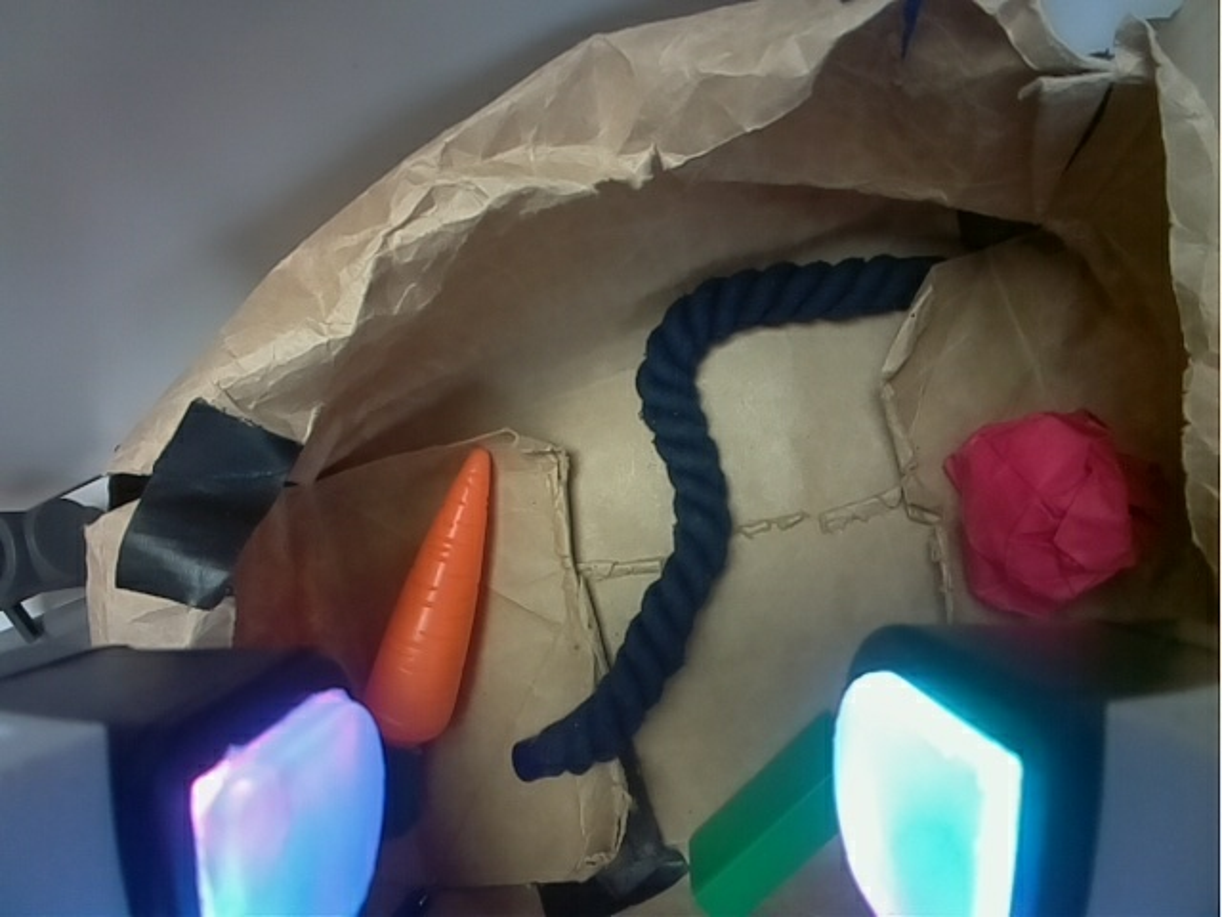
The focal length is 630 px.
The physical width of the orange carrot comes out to 2.6 cm.
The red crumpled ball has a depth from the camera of 14.1 cm.
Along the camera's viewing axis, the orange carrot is 19.9 cm out.
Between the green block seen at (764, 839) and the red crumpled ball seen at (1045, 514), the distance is 11.2 cm.
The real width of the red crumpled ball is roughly 5.0 cm.
